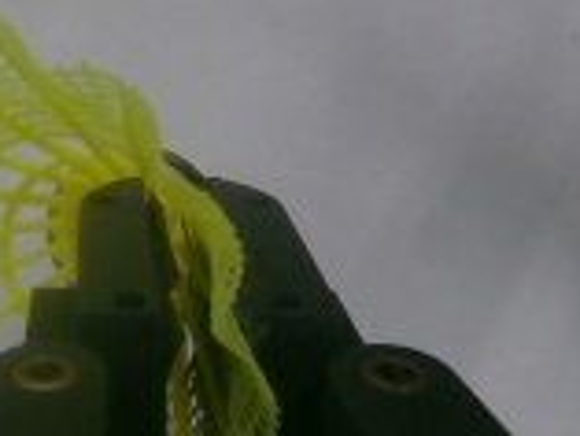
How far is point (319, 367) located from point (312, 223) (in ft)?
0.541

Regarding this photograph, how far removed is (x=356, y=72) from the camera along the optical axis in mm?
285

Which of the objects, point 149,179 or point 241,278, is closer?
point 241,278

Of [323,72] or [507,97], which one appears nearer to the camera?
[323,72]

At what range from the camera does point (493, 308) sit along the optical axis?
0.273 metres

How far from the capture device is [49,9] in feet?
0.725

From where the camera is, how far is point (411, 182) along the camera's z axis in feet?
0.909

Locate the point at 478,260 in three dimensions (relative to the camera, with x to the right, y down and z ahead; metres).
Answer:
(0.058, 0.013, 0.279)

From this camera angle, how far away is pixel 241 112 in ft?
0.811

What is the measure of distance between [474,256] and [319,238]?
0.199ft

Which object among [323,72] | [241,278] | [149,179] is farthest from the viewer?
[323,72]

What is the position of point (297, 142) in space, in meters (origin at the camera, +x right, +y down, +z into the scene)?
(0.001, -0.023, 0.255)

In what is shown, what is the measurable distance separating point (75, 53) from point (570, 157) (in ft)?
0.654

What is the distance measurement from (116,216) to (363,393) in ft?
0.151

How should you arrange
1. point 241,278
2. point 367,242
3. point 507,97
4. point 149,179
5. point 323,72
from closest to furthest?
point 241,278 → point 149,179 → point 367,242 → point 323,72 → point 507,97

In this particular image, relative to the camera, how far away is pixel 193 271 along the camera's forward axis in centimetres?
10.0

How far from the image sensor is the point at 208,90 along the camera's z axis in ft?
0.796

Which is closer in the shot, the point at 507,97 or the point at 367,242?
the point at 367,242

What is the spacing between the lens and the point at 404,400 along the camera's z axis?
7.2cm

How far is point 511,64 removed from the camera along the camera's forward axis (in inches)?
13.36

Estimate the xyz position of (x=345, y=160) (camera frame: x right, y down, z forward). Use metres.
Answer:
(0.016, -0.018, 0.263)
